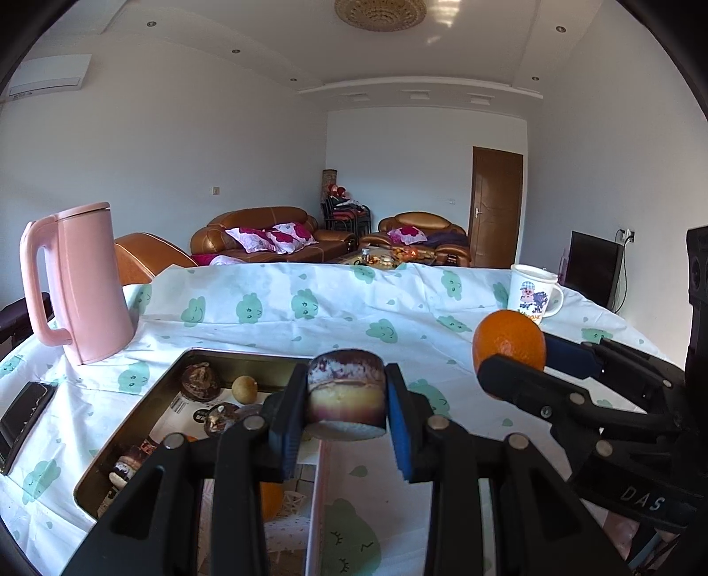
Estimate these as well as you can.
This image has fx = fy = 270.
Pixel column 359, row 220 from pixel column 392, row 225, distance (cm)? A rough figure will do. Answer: 55cm
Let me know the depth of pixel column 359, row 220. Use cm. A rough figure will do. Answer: 418cm
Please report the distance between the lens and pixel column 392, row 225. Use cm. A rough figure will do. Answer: 399cm
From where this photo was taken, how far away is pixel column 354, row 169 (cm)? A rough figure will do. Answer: 437cm
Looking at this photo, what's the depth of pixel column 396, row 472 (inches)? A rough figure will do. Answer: 7in
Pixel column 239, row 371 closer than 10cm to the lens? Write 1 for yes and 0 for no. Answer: 0
